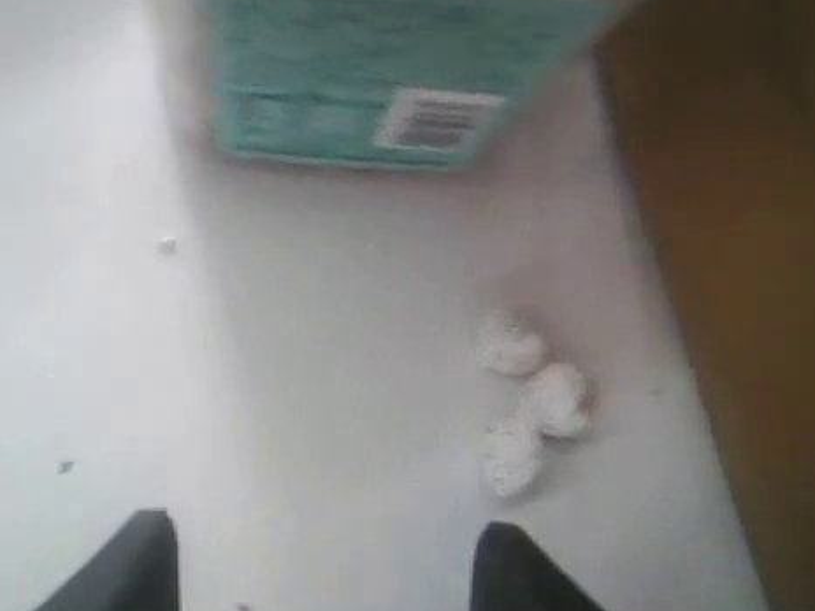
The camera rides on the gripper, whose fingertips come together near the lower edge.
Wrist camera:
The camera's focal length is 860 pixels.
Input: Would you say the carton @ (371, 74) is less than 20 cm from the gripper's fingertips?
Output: Yep
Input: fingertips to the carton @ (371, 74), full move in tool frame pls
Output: Right by 0.9 cm, up by 6.6 cm and forward by 7.5 cm
